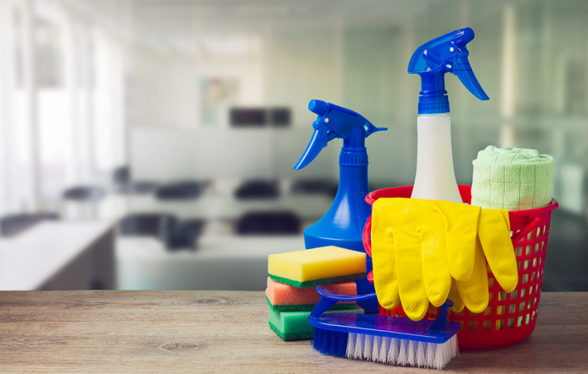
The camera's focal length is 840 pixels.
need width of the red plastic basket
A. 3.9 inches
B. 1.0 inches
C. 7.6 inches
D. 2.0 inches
C
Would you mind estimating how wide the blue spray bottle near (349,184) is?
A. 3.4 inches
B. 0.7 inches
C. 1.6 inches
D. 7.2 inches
A
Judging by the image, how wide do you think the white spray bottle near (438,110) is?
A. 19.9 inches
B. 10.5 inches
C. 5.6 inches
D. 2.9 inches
D
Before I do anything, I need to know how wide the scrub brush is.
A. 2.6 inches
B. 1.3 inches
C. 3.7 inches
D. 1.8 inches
A
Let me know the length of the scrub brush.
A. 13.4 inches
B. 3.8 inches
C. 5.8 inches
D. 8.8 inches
C
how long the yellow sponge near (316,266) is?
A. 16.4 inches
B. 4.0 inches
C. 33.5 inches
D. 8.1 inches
B
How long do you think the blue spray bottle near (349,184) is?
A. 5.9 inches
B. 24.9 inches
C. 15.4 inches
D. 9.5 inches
D
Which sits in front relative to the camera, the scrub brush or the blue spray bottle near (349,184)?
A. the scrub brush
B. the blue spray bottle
A
